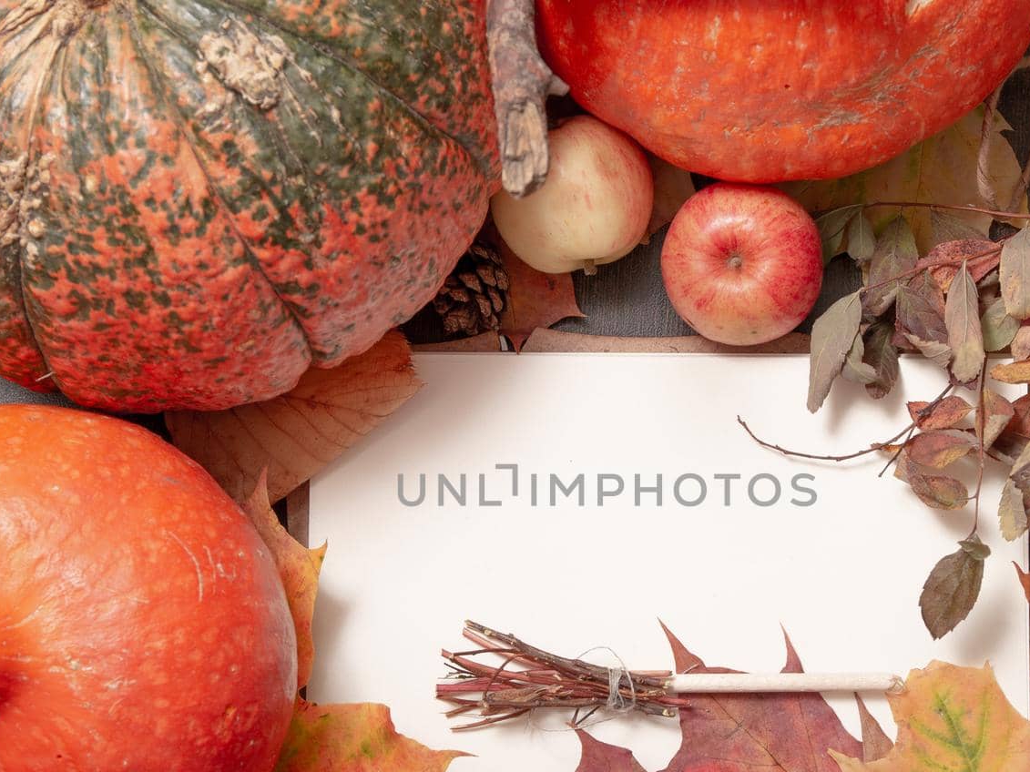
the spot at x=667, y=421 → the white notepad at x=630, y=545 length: 4.5 centimetres
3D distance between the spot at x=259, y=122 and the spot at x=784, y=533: 22.6 centimetres
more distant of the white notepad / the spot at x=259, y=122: the white notepad
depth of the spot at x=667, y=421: 55.2 centimetres
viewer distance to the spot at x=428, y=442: 54.9 centimetres
